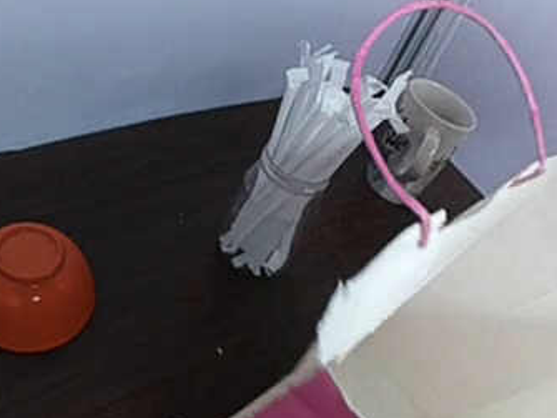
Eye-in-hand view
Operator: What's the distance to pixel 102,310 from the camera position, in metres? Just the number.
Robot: 0.448
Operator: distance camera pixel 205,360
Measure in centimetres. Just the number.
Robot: 45.2
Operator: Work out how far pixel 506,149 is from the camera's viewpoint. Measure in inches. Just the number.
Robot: 32.7
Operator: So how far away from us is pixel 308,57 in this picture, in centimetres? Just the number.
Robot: 41.9
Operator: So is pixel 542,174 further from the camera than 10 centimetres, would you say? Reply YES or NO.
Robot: YES.
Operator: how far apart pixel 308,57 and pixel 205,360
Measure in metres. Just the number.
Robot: 0.258
